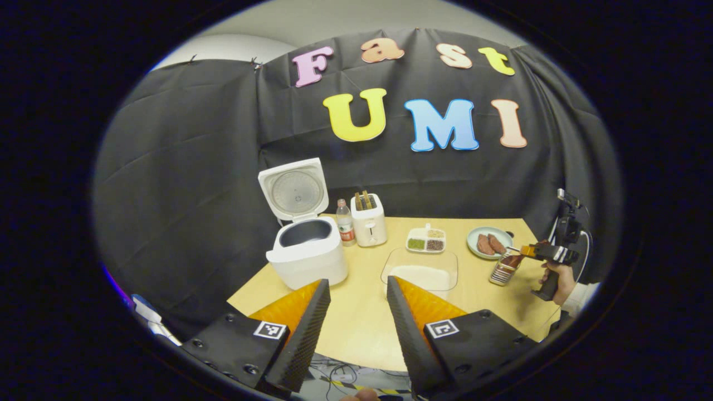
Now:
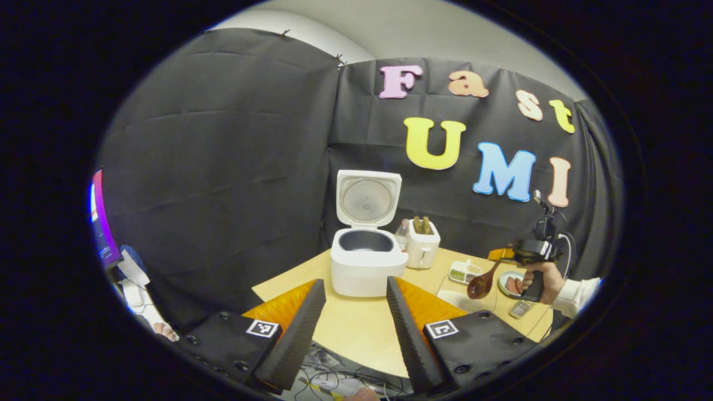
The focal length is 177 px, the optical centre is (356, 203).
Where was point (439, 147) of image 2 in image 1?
[364, 117]
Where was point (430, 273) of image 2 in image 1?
[386, 248]
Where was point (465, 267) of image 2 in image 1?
[425, 232]
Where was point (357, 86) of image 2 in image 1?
[274, 82]
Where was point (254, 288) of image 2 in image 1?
[228, 301]
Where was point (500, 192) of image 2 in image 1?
[443, 146]
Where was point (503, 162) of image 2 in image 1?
[437, 115]
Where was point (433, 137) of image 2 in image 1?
[355, 109]
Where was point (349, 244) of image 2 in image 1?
[292, 239]
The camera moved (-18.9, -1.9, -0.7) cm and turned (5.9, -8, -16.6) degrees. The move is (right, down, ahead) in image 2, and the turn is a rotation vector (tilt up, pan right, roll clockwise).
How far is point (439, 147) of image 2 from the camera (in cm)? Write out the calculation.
Same point in image 1: (364, 117)
Lens distortion: too large to triangulate
Estimated depth ≈ 93.5 cm
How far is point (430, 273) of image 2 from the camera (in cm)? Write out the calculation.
Same point in image 1: (386, 248)
Lens distortion: too large to triangulate
Estimated depth ≈ 73.7 cm
